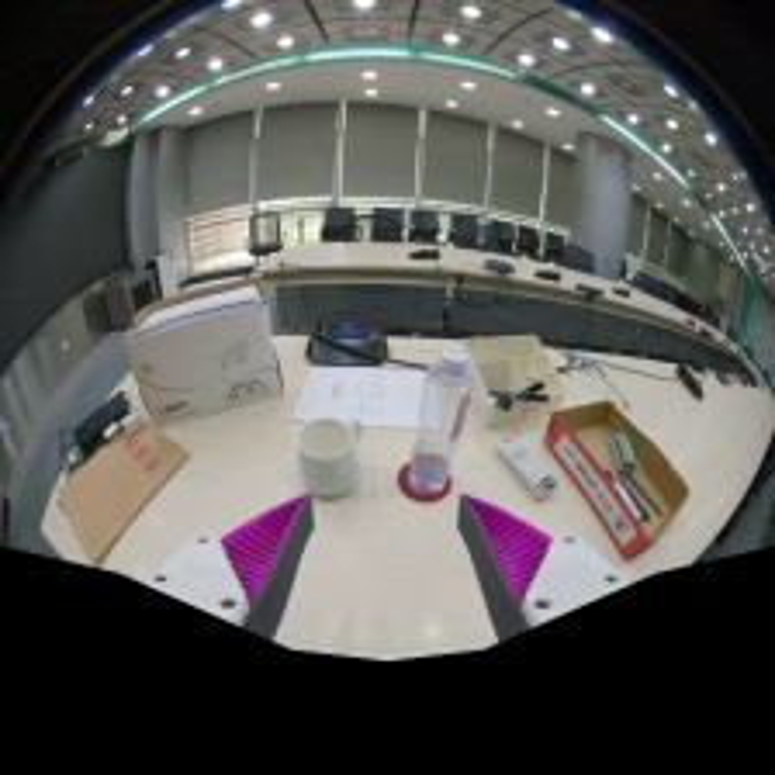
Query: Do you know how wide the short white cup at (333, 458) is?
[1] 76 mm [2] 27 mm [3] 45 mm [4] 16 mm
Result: 1
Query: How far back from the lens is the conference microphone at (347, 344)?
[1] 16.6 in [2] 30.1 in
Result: 2
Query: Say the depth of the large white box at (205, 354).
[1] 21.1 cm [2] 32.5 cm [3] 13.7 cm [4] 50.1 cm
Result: 4
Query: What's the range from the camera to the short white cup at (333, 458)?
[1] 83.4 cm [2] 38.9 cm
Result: 2
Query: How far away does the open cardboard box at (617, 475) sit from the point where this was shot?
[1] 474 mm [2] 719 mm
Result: 1
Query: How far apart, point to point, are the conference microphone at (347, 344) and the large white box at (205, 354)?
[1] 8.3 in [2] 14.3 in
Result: 2
